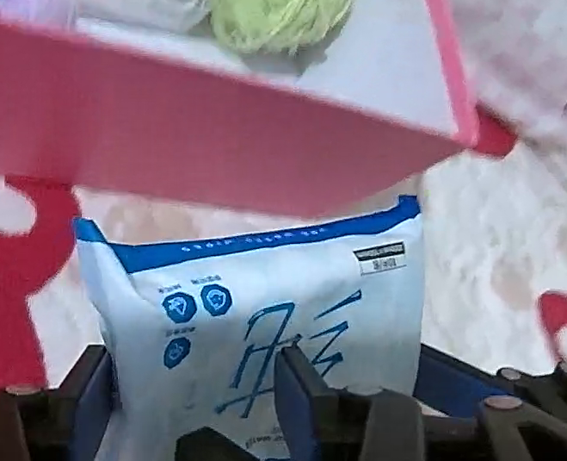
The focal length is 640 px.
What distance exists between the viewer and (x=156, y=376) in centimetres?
14.0

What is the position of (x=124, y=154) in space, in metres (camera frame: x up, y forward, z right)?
(0.028, 0.234, -0.059)

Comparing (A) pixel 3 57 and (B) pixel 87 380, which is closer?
(B) pixel 87 380

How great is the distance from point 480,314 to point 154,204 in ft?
0.73

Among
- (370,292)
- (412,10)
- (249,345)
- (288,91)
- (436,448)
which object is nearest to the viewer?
(436,448)

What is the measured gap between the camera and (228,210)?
0.31m

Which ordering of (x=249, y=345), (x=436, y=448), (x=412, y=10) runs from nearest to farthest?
(x=436, y=448) → (x=249, y=345) → (x=412, y=10)

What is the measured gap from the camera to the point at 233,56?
1.089ft

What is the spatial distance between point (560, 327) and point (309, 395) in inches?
15.32

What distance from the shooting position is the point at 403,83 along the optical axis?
299 mm

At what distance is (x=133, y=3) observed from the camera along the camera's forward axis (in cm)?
28.3

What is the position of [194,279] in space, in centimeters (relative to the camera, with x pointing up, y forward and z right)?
(-1.1, 14.6, -2.0)

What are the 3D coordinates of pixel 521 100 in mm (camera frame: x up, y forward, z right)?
(96, 460, 184)

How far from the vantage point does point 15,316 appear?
228 mm

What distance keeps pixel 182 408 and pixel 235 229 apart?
166 millimetres

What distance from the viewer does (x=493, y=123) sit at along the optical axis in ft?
1.55

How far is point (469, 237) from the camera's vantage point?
40.9 centimetres

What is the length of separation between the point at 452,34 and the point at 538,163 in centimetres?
25.7

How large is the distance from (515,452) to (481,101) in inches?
16.48

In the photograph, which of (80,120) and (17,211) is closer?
(80,120)

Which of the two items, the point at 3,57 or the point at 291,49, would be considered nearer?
the point at 3,57

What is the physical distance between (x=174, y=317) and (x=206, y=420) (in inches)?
1.13

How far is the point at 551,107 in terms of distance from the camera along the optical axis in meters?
0.46
